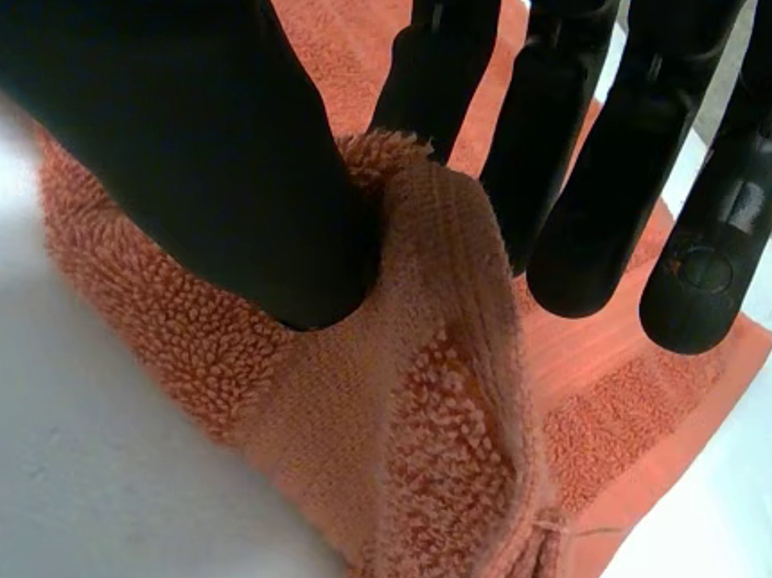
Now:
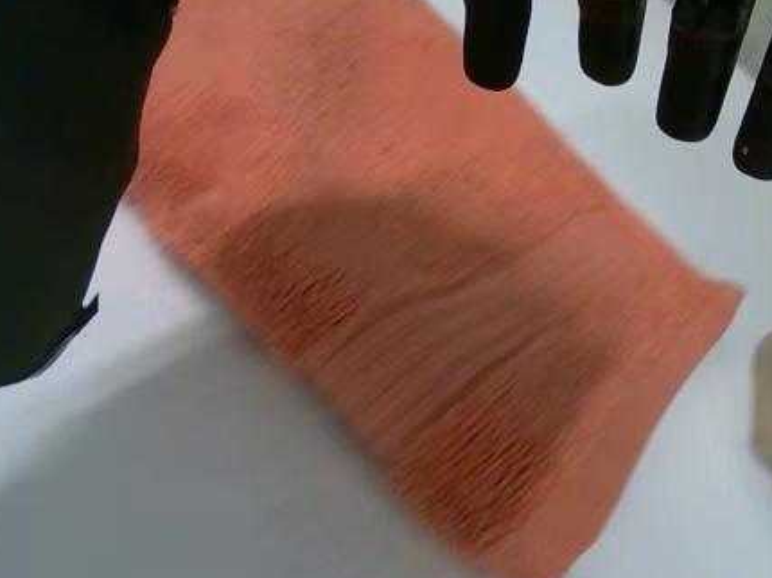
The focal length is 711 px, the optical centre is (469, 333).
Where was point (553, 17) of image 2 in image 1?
hidden
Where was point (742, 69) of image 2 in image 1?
out of view
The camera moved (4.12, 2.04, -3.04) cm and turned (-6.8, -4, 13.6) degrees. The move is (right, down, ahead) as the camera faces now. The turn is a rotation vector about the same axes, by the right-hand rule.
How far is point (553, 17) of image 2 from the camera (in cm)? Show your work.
Same point in image 1: hidden, so can't triangulate
Depth by eye: about 43.0 cm
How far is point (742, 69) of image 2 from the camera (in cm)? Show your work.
Same point in image 1: out of view, so can't triangulate
Depth by eye: about 60.5 cm
